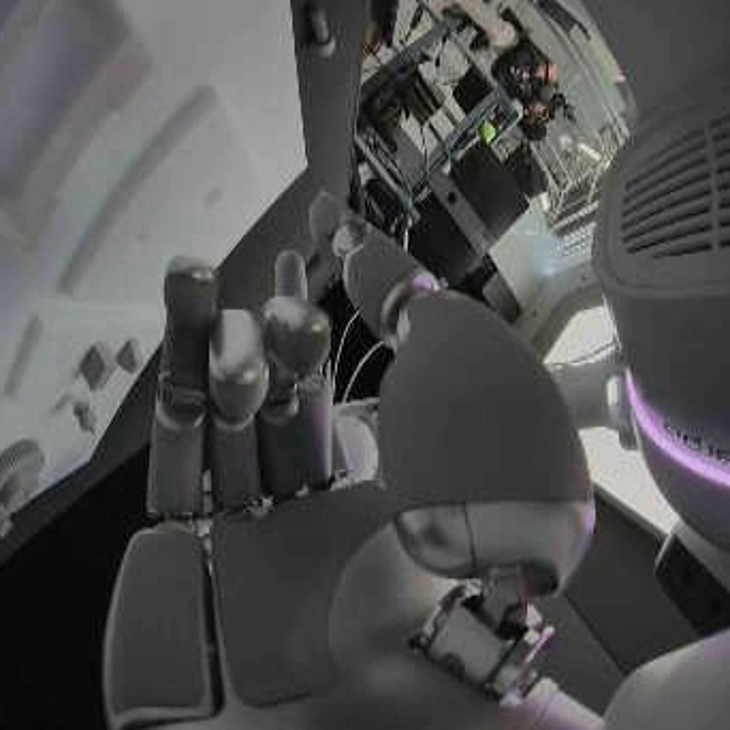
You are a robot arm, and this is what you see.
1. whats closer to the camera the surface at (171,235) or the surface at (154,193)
surface at (154,193)
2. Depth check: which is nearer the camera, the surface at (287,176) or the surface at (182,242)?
surface at (182,242)
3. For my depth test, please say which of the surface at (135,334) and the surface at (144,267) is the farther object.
surface at (135,334)
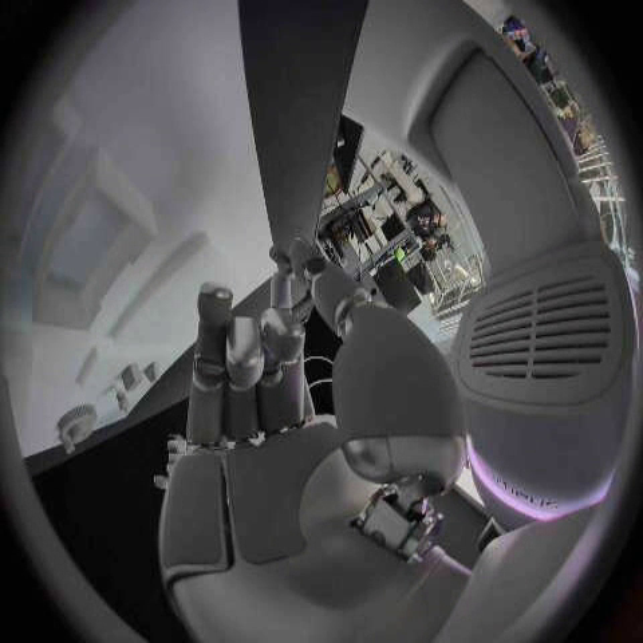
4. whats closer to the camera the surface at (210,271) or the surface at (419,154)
surface at (210,271)
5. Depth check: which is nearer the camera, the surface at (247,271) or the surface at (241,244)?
surface at (241,244)
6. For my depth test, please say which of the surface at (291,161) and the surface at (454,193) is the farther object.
surface at (454,193)
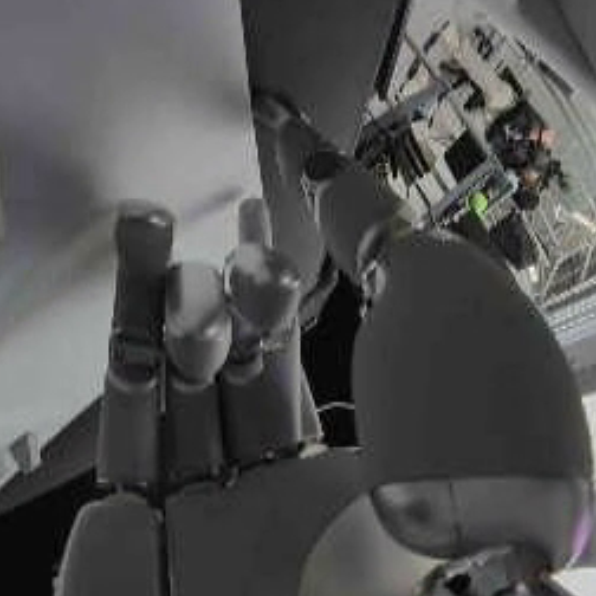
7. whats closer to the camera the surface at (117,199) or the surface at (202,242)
surface at (117,199)
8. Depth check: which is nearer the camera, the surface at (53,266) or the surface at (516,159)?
surface at (53,266)
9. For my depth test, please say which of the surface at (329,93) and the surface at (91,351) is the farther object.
surface at (91,351)
